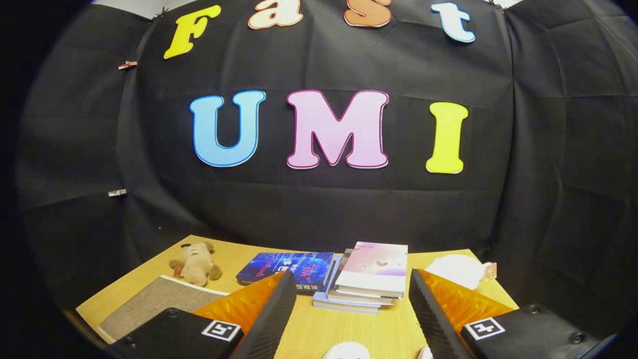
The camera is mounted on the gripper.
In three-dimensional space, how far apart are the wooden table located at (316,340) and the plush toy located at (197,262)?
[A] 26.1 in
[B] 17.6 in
B
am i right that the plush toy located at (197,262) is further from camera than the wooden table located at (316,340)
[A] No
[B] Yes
B
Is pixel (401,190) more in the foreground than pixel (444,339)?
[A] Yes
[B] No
B
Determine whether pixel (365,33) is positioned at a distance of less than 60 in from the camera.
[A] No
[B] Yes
B
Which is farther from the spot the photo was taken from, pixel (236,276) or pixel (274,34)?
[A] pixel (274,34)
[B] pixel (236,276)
A
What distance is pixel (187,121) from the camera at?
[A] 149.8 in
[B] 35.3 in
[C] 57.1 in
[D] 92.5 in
B
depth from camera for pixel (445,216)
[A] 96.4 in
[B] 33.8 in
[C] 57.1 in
B
